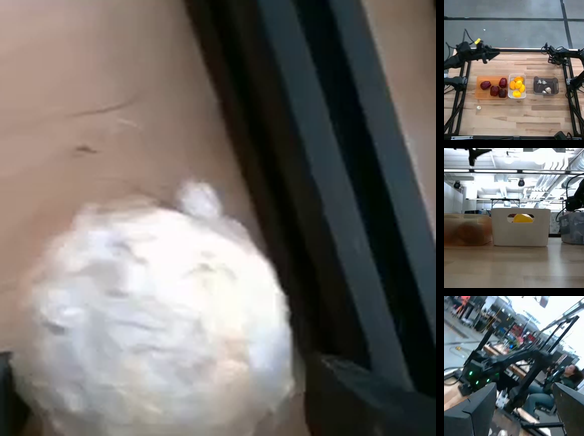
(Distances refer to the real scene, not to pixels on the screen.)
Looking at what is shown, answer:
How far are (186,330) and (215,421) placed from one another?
0.013 meters

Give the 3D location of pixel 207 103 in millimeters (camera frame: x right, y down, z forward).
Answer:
(-2, -20, 118)

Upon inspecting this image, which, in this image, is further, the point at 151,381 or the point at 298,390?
the point at 298,390

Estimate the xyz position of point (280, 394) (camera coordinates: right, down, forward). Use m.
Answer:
(0.009, 0.026, 0.097)

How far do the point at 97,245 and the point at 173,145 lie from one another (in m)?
0.029

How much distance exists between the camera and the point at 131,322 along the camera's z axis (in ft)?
0.286

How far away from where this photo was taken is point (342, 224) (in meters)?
0.112

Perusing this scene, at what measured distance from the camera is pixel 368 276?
0.371 ft

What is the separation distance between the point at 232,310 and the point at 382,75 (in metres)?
0.051

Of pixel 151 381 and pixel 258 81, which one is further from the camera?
pixel 258 81

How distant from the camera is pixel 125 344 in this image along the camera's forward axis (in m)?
0.086

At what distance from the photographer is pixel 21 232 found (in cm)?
10.2

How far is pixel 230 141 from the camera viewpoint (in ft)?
0.392

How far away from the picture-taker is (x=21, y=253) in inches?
4.00

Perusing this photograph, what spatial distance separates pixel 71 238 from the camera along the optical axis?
97 mm

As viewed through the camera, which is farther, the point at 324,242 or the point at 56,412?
the point at 324,242

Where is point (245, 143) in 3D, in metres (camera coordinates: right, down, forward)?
(0.004, -0.013, 0.118)

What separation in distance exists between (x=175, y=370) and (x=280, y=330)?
0.059ft

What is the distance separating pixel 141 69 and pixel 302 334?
5.4 cm

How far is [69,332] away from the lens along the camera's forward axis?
8.6cm

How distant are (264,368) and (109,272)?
26mm
